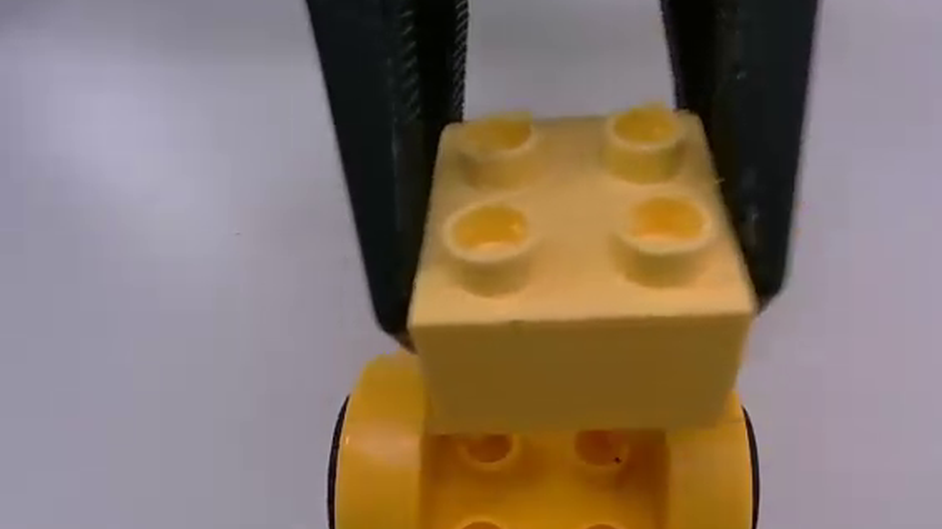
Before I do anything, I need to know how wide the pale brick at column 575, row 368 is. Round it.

approx. 3 centimetres

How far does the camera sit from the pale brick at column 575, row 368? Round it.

approx. 7 centimetres

